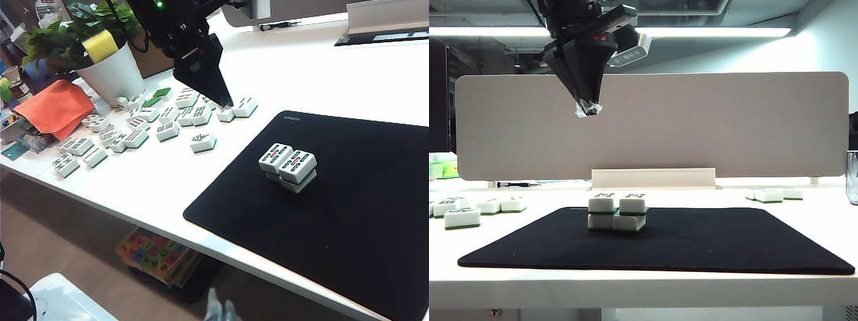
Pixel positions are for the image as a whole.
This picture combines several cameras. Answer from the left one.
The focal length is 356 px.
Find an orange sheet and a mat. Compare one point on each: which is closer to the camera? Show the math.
Orange sheet: at (55, 108), depth ≈ 92.8 cm
Mat: at (368, 222), depth ≈ 42.6 cm
Depths: 42.6 < 92.8
Closer to the camera: mat
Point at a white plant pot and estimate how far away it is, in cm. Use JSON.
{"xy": [119, 73], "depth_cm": 92.0}
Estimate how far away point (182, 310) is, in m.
1.327
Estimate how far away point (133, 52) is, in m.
1.044
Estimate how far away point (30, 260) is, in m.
1.881
